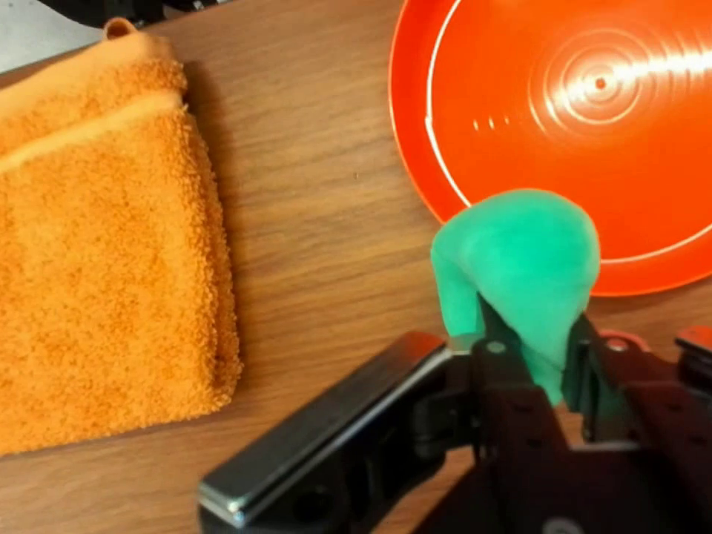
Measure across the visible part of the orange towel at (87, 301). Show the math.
Actual size ≈ 18.0 cm
Edge pixels: (57, 63), (104, 435)
Apparent size = √((104 − 57)² + (435 − 63)²) = 375 px
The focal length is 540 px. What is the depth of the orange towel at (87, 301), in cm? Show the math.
Depth = focal length × actual size / apparent size = 540 × 18.0 / 375 = 25.9 cm
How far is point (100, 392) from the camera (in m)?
0.258
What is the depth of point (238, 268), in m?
0.278
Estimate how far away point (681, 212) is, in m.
0.241
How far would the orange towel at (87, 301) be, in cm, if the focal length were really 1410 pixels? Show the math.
Depth = focal length × actual size / apparent size = 1410 × 18.0 / 375 = 67.7 cm
